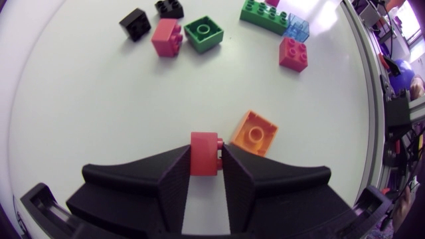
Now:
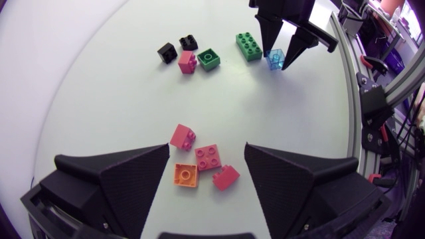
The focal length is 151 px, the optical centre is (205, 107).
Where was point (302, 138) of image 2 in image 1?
[330, 156]
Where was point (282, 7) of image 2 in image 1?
out of view
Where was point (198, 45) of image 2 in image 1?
[184, 12]
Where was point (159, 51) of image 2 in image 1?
[121, 22]
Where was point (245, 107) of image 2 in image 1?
[265, 117]
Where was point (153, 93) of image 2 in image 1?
[113, 93]
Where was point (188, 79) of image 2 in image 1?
[170, 66]
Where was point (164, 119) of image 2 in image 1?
[134, 137]
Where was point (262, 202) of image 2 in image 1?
on the gripper
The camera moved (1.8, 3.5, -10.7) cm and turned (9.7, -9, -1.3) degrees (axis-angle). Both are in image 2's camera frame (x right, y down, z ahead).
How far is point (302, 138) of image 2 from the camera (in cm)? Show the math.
Match in image 1: (330, 156)
Lens distortion: too large to triangulate
Depth ≈ 20.1 cm
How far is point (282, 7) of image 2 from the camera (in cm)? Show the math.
Match in image 1: out of view, so can't triangulate
Depth ≈ 12.0 cm
